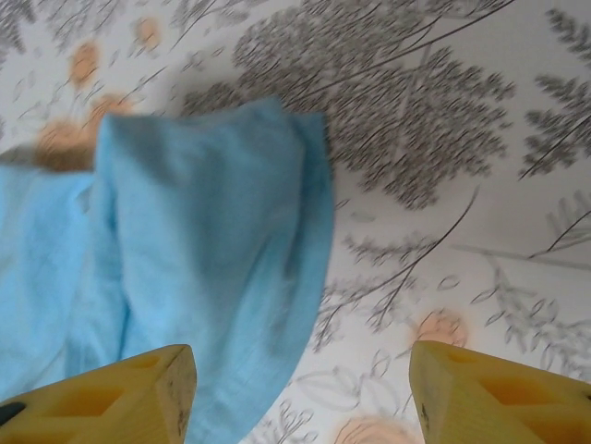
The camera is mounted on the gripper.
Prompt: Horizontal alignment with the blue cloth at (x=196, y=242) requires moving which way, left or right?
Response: To grasp the blue cloth at (x=196, y=242), the jaws have to slide left.

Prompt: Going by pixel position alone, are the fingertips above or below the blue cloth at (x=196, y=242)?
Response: The fingertips appear below the blue cloth at (x=196, y=242) in the image.

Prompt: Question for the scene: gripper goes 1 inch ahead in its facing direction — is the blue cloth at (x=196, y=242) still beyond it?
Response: yep

